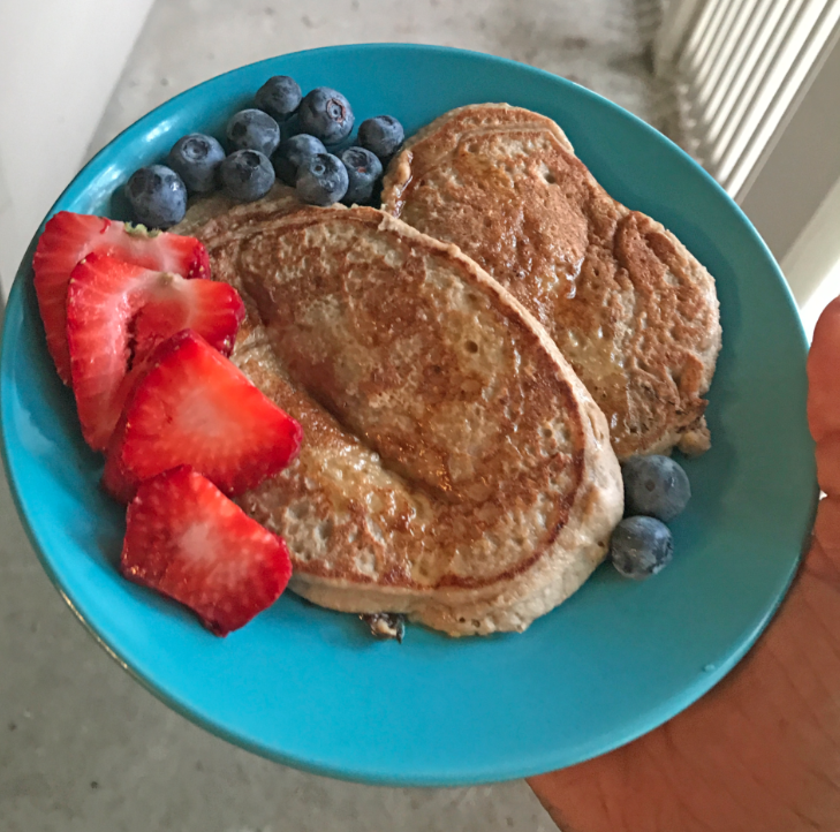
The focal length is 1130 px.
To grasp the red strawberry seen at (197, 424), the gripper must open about 40 millimeters.
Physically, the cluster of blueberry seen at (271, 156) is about 71 millimeters in length.
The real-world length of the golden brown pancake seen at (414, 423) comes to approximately 116 millimeters.
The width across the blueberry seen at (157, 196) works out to 16 millimeters.
